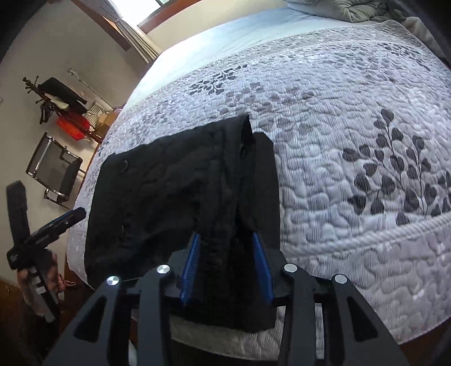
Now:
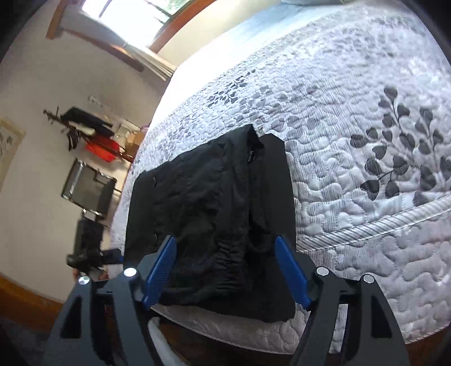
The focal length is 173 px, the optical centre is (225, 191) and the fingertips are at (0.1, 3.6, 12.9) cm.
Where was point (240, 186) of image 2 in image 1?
[230, 180]
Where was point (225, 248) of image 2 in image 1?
[206, 248]
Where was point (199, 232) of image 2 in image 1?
[177, 227]
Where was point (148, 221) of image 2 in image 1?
[115, 210]
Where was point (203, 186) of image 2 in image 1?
[186, 176]
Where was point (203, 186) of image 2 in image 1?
[187, 175]
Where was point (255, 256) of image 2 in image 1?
[236, 259]
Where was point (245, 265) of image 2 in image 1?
[229, 269]
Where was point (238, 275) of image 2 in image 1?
[219, 279]
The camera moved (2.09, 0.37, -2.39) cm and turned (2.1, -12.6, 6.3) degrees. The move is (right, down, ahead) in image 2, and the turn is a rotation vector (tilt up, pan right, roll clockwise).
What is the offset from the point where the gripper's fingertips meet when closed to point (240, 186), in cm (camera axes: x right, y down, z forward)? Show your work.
Match in image 1: (230, 180)
Lens distortion: small
Corrected for the turn = (230, 180) rotated by (-2.1, 12.6, -6.3) degrees = (268, 183)
Shift in x = 268 - 240 = 28 px
Pixels from centre = 268 - 225 = 43 px
Depth = (focal length * move right - pixels from centre * move ahead) / shift = (173 * 2.09 - 43 * (-2.39)) / 28 = (361.57 - (-102.77)) / 28 = 464.34 / 28 = 16.6 cm
Right of the camera = (x - centre x) * depth / focal length = (240 - 225) * 16.6 / 173 = 1.4 cm
Down from the camera = (y - centre y) * depth / focal length = (186 - 191) * 16.6 / 173 = -0.5 cm
From the fingertips = (right, down, depth) - fingertips = (1.4, -0.5, 16.6) - (0.1, 3.6, 12.9) = (1.3, -4.1, 3.7) cm
Would the fingertips close on that exact spot? no
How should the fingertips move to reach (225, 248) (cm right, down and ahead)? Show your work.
Match in image 1: (206, 248)
Lens distortion: small
Corrected for the turn = (206, 248) rotated by (-2.1, 12.6, -6.3) degrees = (251, 255)
Shift in x = 251 - 225 = 26 px
Pixels from centre = 251 - 225 = 26 px
Depth = (focal length * move right - pixels from centre * move ahead) / shift = (173 * 2.09 - 26 * (-2.39)) / 26 = (361.57 - (-62.14)) / 26 = 423.71 / 26 = 16.3 cm
Right of the camera: about 0.0 cm
Down from the camera: about 5.6 cm
From the fingertips = (right, down, depth) - fingertips = (0.0, 5.6, 16.3) - (0.1, 3.6, 12.9) = (-0.1, 2.0, 3.4) cm
Would the fingertips close on that exact spot? no
